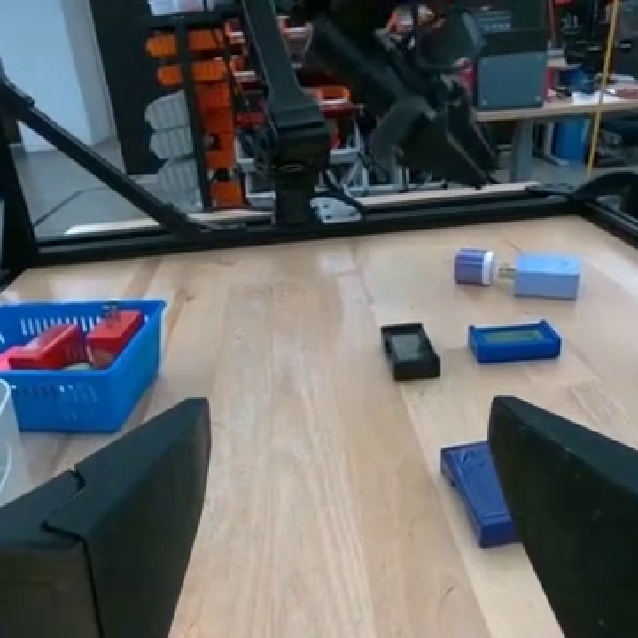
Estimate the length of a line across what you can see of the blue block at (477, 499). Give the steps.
Real size ≈ 5.8 cm
Endpoints: (460, 445), (493, 546)
Apparent size = √((493 - 460)² + (546 - 445)²) = 106 px
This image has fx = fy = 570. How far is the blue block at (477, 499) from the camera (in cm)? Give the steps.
Distance = focal length × real size / apparent size = 570 × 5.8 / 106 = 31.2 cm
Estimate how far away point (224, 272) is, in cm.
65.9
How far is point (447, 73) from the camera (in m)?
0.509
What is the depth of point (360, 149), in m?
2.281
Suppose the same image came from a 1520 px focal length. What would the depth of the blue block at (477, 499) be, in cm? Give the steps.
Distance = focal length × real size / apparent size = 1520 × 5.8 / 106 = 83.2 cm
